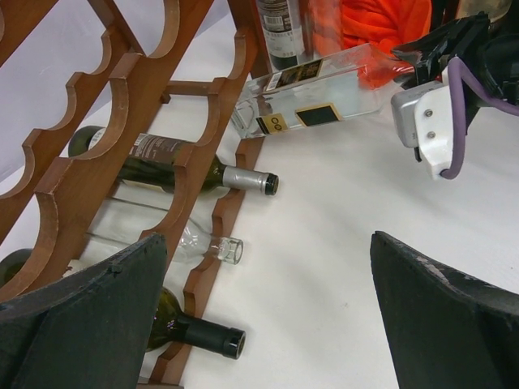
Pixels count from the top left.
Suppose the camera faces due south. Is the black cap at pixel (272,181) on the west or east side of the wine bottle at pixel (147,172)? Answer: West.
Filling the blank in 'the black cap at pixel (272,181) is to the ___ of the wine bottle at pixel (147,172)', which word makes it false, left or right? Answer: Left.
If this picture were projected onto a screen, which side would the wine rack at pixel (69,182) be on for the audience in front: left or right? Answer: Left.
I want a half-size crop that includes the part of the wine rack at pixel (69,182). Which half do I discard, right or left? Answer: Right.
